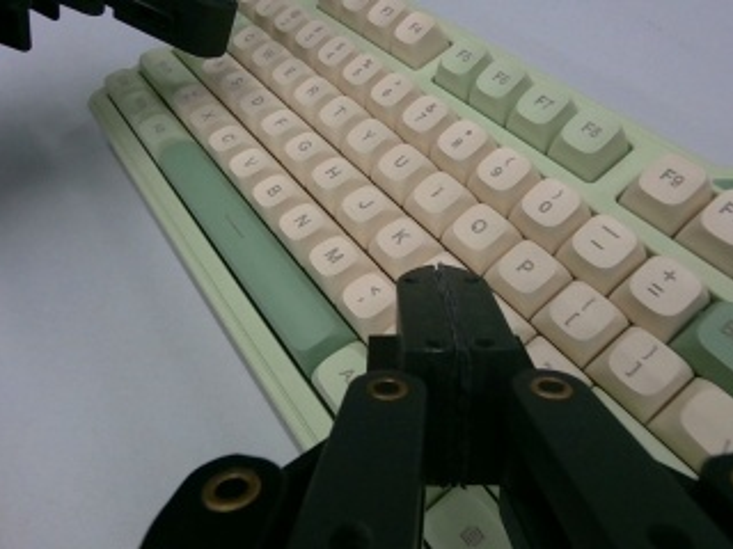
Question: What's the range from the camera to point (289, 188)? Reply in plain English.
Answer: About 6.8 inches.

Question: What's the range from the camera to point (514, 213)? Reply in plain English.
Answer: About 5.7 inches.

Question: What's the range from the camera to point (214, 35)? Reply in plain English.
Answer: About 7.3 inches.

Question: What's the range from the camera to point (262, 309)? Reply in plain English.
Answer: About 6.1 inches.

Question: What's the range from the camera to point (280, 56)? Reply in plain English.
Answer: About 8.5 inches.

